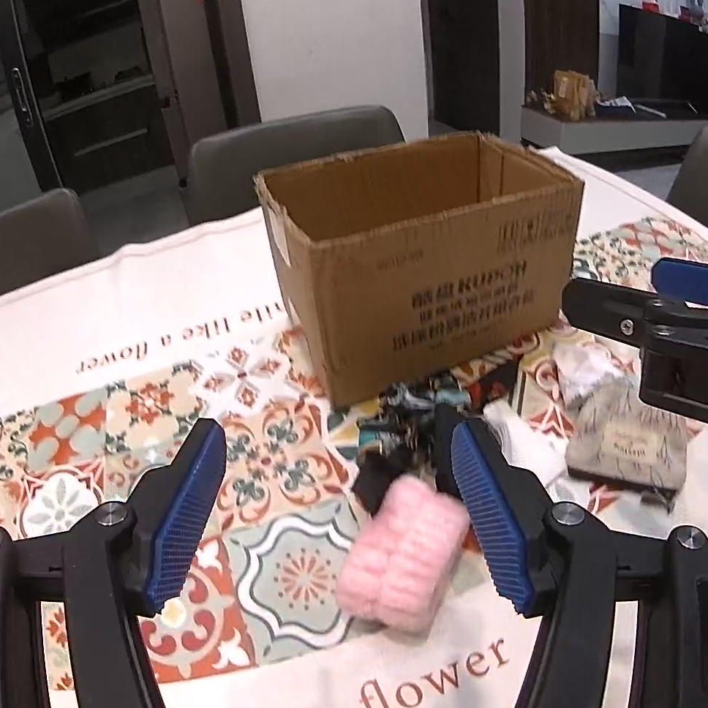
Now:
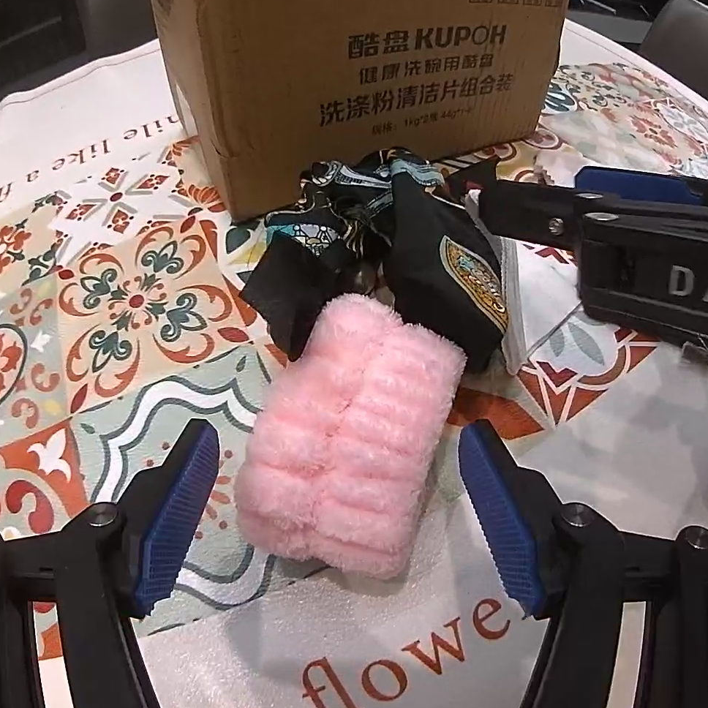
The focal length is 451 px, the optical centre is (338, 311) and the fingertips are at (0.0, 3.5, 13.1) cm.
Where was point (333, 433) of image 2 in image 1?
[391, 553]
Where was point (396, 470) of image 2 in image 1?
[425, 573]
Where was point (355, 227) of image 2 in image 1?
[412, 430]
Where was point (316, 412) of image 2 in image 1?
[383, 542]
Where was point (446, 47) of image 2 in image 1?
[481, 287]
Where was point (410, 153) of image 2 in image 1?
[450, 379]
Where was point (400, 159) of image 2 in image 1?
[442, 389]
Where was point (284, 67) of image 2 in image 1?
[369, 320]
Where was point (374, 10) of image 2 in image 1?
[430, 275]
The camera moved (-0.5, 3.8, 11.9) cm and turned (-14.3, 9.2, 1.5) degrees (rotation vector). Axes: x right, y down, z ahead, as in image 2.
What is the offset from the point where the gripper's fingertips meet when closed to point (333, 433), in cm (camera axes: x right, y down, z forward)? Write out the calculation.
In image 1: (391, 553)
Lens distortion: too large to triangulate
Depth ≈ 12.4 cm
Right of the camera = (x − centre x) × depth ÷ focal length = (333 − 338) × 12.4 ÷ 451 = -0.1 cm
Down from the camera = (y − centre y) × depth ÷ focal length = (433 − 311) × 12.4 ÷ 451 = 3.4 cm
From the fingertips = (right, down, depth) − fingertips = (-0.1, 3.4, 12.4) − (0.0, 3.5, 13.1) = (-0.1, -0.1, -0.7) cm
Would closing now pinch that exact spot? yes
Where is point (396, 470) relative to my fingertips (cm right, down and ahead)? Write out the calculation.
In image 1: (425, 573)
Lens distortion: too large to triangulate
Depth ≈ 11.9 cm
Right of the camera ≈ 1.6 cm
Down from the camera ≈ 4.4 cm
From the fingertips = (right, down, depth) − fingertips = (1.6, 4.4, 11.9) − (0.0, 3.5, 13.1) = (1.6, 0.9, -1.2) cm
Would closing now pinch that exact spot? yes
